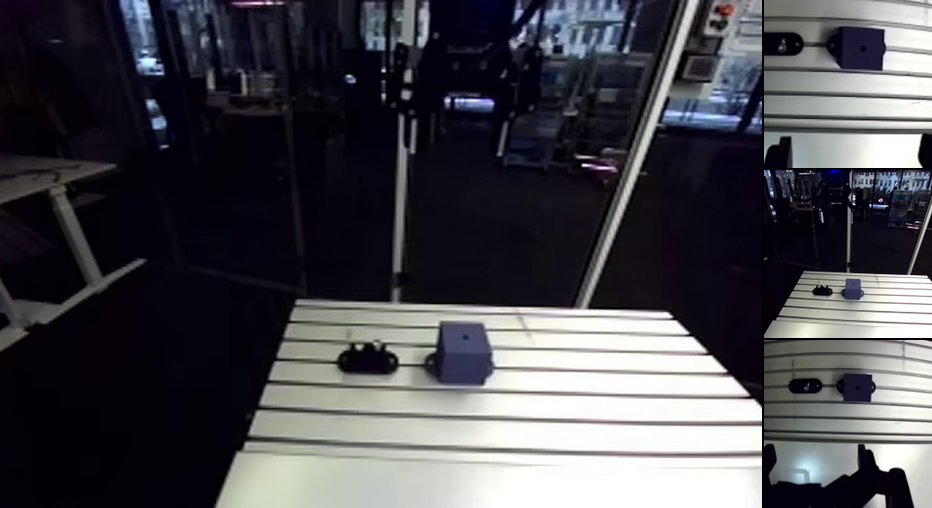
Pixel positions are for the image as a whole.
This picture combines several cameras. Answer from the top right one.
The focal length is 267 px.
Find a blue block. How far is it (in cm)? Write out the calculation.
Position in the image: (854, 54)
Edges: (855, 69), (856, 27)
Size in the image = sqrt((856 - 855)^2 + (69 - 27)^2) = 42 px
Physical size: about 7.4 cm
Distance from the camera = focal length * physical size / size in the image = 267 * 7.4 / 42 = 47.0 cm
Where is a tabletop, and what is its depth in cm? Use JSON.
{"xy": [864, 96], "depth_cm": 54.7}
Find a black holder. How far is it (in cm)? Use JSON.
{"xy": [765, 43], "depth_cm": 49.8}
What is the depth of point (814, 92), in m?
0.55
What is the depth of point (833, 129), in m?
0.56
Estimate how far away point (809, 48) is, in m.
0.52
